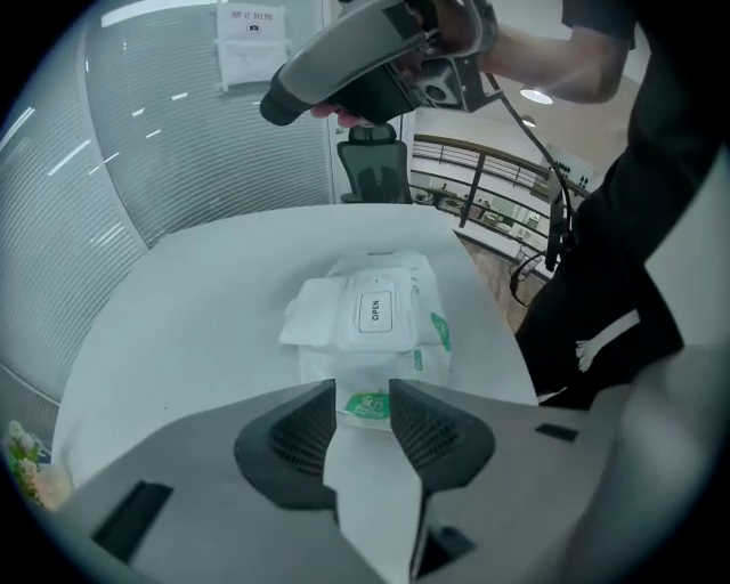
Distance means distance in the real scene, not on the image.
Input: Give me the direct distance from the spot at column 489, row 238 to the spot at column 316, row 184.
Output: It's about 1.744 m.
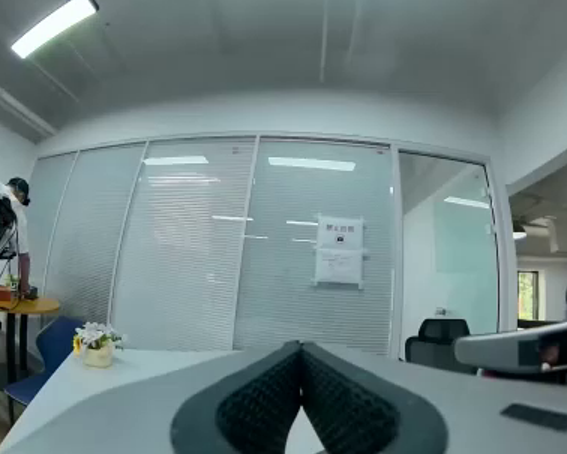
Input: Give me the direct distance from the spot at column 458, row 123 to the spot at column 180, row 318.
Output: It's about 2.977 m.
